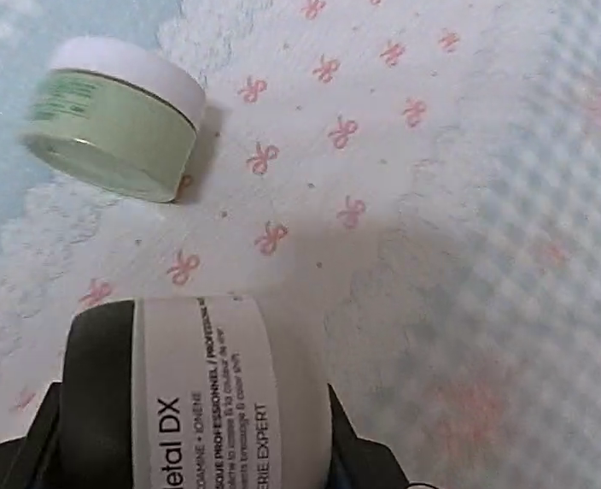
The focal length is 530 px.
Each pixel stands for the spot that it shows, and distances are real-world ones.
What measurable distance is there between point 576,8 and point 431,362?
0.26 meters

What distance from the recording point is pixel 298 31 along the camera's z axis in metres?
0.26

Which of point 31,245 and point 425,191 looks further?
point 425,191

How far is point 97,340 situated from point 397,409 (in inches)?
7.05

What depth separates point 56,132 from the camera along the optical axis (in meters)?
0.18

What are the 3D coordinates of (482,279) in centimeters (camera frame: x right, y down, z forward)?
(9.4, 1.7, 25.7)

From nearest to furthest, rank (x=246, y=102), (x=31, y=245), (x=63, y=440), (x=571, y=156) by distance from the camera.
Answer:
(x=63, y=440) < (x=31, y=245) < (x=246, y=102) < (x=571, y=156)

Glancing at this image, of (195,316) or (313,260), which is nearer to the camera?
(195,316)

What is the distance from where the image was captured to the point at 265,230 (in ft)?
0.79

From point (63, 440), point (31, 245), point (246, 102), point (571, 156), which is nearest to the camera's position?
point (63, 440)

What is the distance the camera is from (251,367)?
93 millimetres

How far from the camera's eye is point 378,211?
252mm

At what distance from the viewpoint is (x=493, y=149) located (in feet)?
0.89

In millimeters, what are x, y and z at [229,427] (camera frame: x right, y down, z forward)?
(-11, 31, 86)

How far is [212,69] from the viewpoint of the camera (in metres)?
0.25

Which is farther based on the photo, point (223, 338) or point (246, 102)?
point (246, 102)

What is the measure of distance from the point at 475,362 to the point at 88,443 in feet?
0.69

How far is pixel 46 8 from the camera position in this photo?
235 millimetres

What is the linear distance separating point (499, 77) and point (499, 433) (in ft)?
0.63

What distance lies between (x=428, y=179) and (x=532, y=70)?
10.9 cm

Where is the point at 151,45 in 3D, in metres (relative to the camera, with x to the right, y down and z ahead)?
(-0.071, -0.101, 0.243)

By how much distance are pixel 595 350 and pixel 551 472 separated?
72mm

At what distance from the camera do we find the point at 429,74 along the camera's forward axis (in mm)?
271
